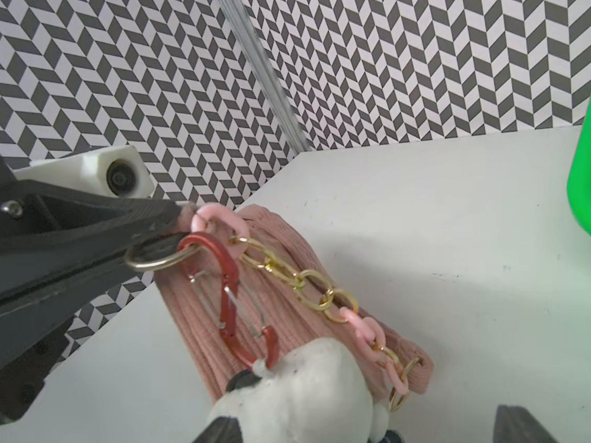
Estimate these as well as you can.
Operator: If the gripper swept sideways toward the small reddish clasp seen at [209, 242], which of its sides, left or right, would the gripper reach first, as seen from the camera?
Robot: Right
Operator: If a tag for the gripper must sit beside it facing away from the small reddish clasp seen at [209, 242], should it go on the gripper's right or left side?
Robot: Right
